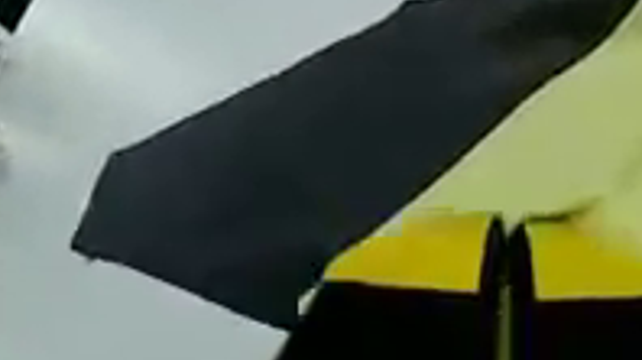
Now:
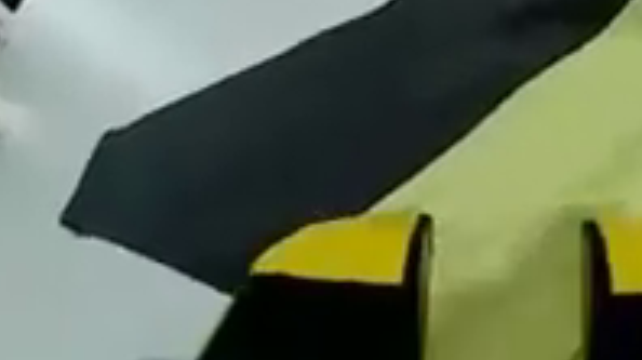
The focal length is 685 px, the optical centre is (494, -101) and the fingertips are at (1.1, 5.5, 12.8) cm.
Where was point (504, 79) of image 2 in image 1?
[506, 94]
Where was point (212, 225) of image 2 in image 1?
[223, 245]
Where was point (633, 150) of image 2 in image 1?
[635, 164]
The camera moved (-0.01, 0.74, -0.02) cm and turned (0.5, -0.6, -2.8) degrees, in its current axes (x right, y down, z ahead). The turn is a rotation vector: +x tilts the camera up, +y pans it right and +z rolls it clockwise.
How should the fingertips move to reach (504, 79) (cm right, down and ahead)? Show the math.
Match in image 1: (506, 94)
Lens distortion: small
Without the rotation = (506, 94) rotated by (-0.5, 0.6, 2.8) degrees = (504, 101)
Parallax in y = 101 - 79 = 22 px
Pixels from centre = 101 - (-101) = 202 px
Depth = (focal length × move down - pixels from centre × move ahead) / parallax = (685 × 0.74 - 202 × (-0.02)) / 22 = (506.9 - (-4.04)) / 22 = 510.94 / 22 = 23.2 cm
Right of the camera ≈ 0.4 cm
Down from the camera ≈ 6.3 cm
From the fingertips = (right, down, depth) - fingertips = (0.4, 6.3, 23.2) - (1.1, 5.5, 12.8) = (-0.7, 0.8, 10.4) cm
Would closing now pinch that exact spot? no
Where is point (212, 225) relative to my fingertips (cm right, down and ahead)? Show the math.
Match in image 1: (223, 245)
Lens distortion: too large to triangulate
Depth by eye ≈ 27.5 cm
Right of the camera ≈ -13.2 cm
Down from the camera ≈ 15.3 cm
From the fingertips = (right, down, depth) - fingertips = (-13.2, 15.3, 27.5) - (1.1, 5.5, 12.8) = (-14.3, 9.8, 14.7) cm
Would closing now pinch that exact spot? no
